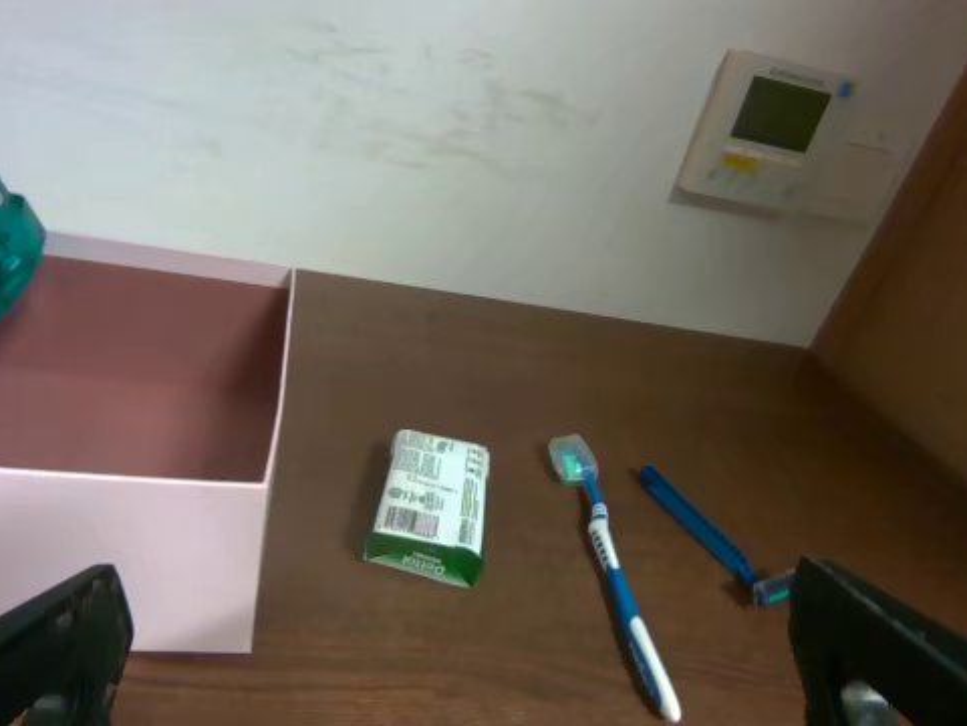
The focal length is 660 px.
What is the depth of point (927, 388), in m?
0.595
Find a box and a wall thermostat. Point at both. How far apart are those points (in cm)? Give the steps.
Box: at (51, 450), depth ~ 34.1 cm
Wall thermostat: at (766, 142), depth ~ 59.5 cm
Gap in the image plane ~ 56.0 cm
Depth gap = 59.5 - 34.1 = 25.4 cm
Total distance = sqrt(gap in the image plane**2 + depth gap**2) = sqrt(56.0**2 + 25.4**2) = 61.5 cm
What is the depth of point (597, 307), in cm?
67.4
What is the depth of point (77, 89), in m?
0.518
